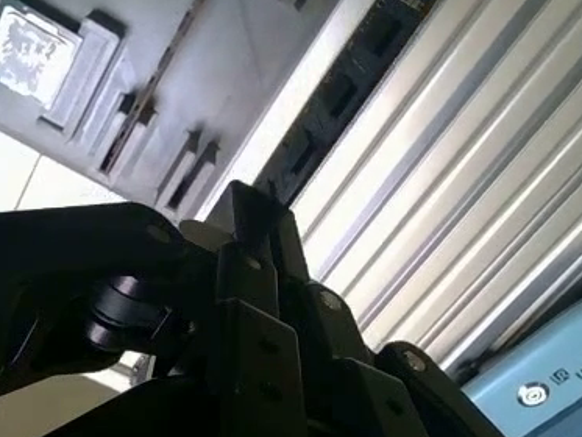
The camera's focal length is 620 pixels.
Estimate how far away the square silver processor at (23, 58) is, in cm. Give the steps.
Physical size ≈ 3.6 cm
Edge pixels: (8, 88), (46, 18)
Size in pixels = √((46 - 8)² + (88 - 18)²) = 80 px
Distance from the camera = focal length · physical size / size in pixels = 620 · 3.6 / 80 = 27.9 cm
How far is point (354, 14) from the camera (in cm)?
27.8
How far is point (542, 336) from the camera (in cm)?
33.2
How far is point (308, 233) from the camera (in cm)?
33.2
